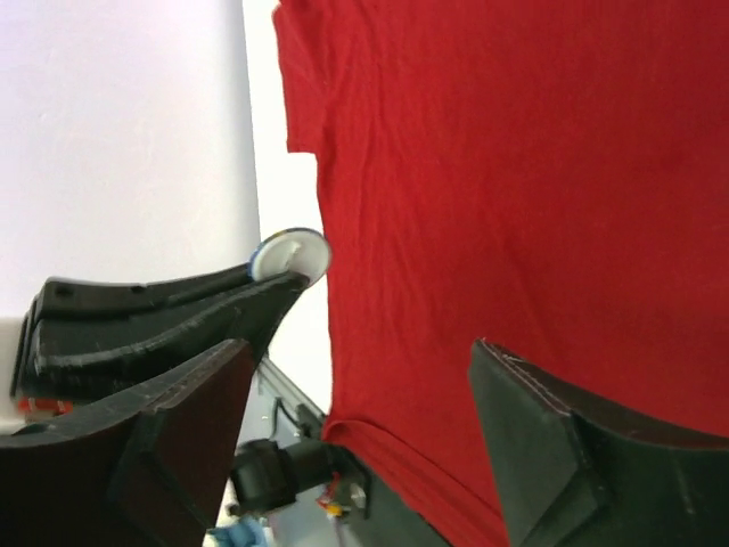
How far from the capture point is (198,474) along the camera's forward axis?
10.3cm

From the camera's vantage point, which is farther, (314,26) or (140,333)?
(314,26)

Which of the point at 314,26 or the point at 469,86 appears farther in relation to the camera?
the point at 314,26

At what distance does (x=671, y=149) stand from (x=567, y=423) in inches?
7.79

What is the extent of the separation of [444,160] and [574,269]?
136mm

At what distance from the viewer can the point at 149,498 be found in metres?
0.083

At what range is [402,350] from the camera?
1.441 ft

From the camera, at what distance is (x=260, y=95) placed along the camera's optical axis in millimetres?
675

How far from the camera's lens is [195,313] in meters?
0.212

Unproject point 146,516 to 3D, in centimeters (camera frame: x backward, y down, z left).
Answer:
(-8.2, 4.5, 4.0)

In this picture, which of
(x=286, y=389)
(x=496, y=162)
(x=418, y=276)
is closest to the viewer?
(x=496, y=162)

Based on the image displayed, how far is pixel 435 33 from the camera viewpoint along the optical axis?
0.342 m

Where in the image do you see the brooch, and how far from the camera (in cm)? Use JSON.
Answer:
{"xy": [291, 253], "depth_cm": 22.3}

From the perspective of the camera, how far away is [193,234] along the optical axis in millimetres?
746

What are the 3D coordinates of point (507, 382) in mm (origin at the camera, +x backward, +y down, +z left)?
(-105, 26, -34)

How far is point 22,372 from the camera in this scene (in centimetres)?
18.5

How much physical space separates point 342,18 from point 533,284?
13.08 inches

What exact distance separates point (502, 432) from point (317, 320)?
19.99 inches
